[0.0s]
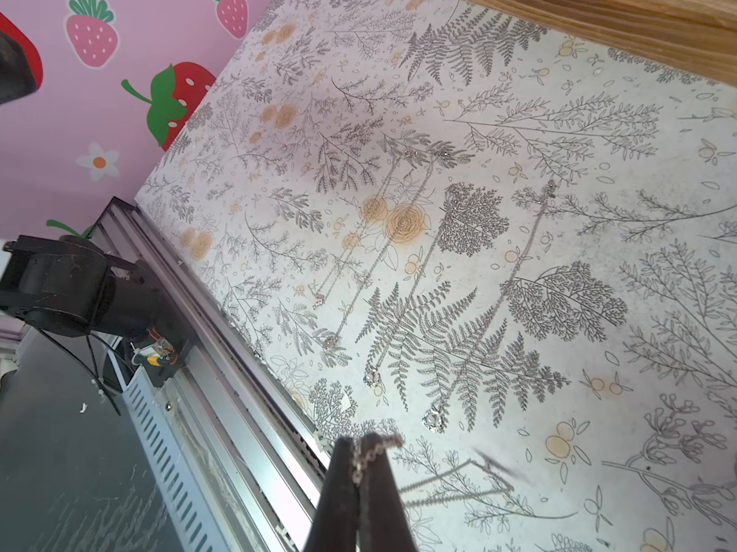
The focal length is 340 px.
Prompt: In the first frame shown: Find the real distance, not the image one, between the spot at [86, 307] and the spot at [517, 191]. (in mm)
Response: 420

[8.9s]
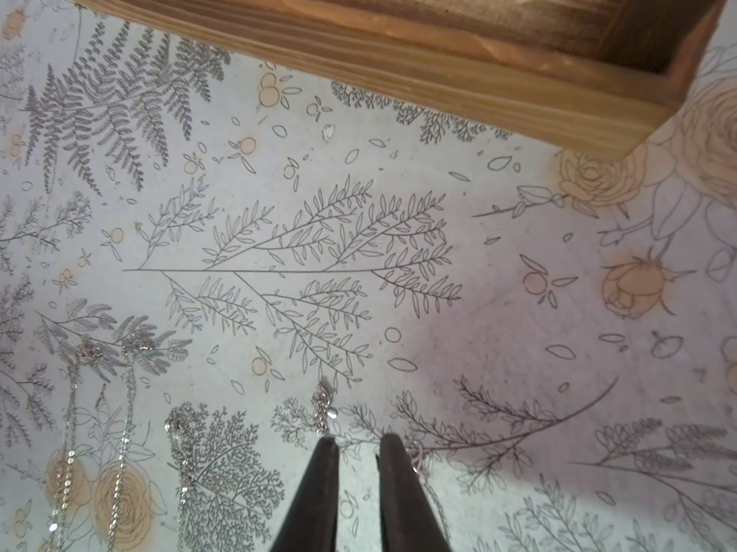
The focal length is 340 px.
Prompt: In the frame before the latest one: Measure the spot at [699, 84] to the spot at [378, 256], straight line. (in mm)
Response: 264

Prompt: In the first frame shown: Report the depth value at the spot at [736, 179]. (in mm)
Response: 222

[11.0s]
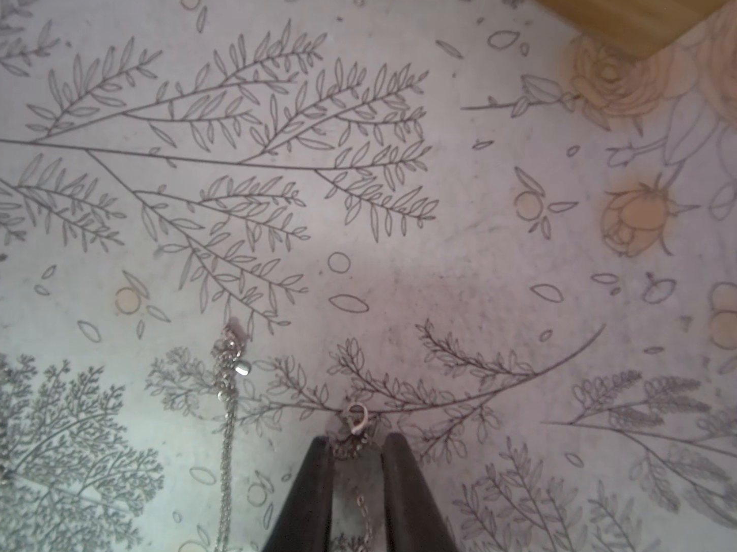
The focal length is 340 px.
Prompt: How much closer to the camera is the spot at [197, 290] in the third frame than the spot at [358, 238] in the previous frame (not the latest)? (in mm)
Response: 49

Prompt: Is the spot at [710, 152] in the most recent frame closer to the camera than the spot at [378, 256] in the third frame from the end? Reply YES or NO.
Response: YES.

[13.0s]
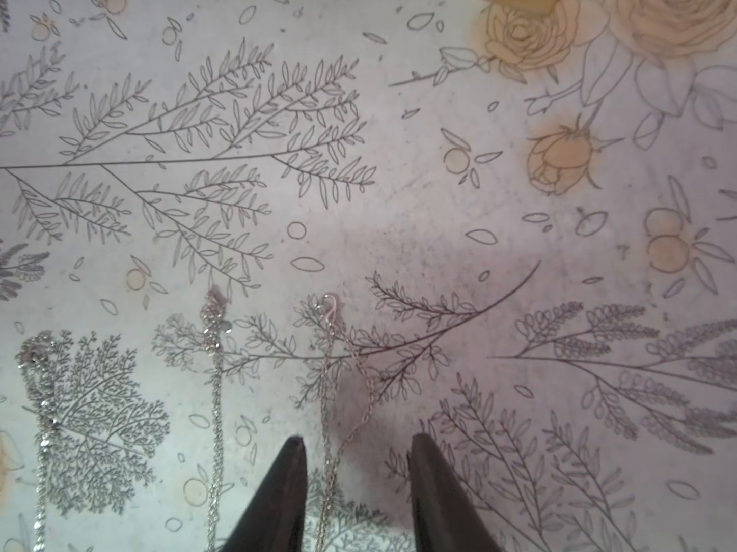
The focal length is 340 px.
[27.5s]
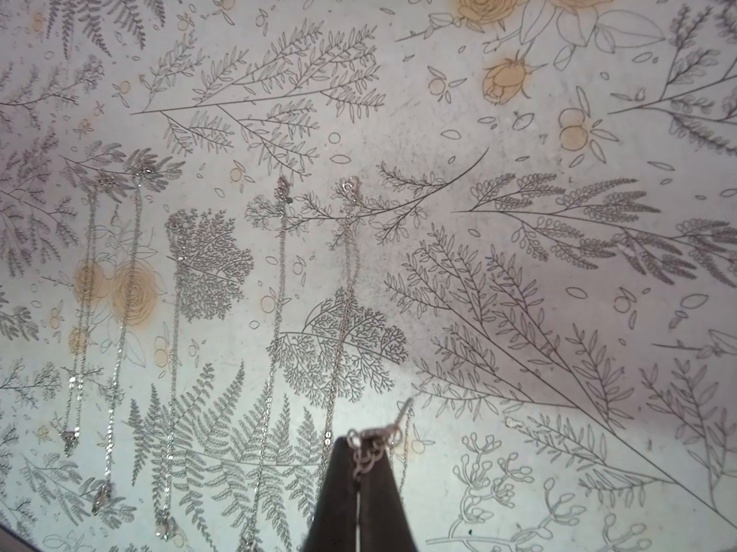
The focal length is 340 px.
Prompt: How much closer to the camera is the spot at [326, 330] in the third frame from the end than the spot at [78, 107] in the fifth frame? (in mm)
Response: 127

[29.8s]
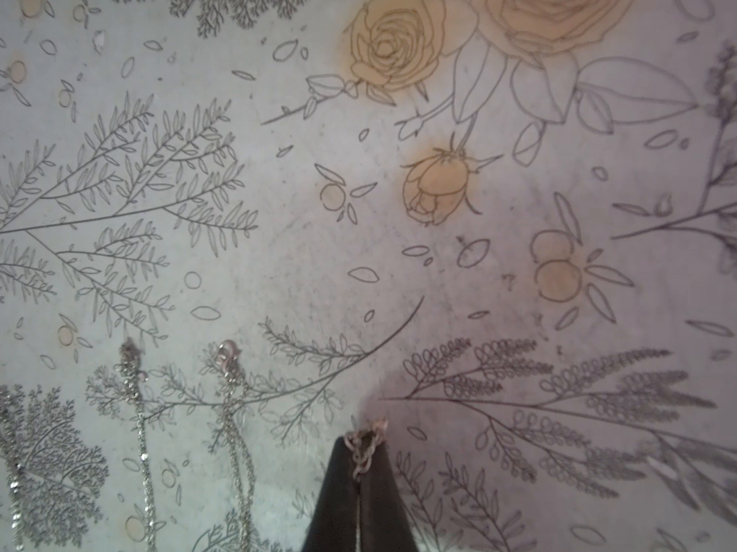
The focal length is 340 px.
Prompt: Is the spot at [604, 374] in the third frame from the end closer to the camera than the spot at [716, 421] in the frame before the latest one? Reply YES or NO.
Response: YES.

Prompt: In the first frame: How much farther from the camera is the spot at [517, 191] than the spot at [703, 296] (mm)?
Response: 71

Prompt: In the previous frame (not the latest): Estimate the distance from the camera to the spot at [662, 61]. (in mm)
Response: 139

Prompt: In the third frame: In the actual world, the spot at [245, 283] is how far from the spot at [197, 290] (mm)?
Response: 14

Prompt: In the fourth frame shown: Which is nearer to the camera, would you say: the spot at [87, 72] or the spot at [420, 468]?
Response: spot at [420, 468]

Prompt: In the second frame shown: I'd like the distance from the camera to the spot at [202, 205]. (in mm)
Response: 156

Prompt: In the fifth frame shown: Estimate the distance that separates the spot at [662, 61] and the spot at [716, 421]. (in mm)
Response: 132

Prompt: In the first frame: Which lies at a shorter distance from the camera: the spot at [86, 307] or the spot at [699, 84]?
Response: spot at [699, 84]

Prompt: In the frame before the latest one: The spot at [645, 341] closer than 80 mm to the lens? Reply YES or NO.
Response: NO.

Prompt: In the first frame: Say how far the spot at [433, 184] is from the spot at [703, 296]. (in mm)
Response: 197

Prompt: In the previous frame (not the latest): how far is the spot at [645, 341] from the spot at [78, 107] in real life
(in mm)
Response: 351

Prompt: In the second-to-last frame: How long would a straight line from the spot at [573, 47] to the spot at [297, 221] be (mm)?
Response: 146

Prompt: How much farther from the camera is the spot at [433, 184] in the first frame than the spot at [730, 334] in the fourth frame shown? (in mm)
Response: 208

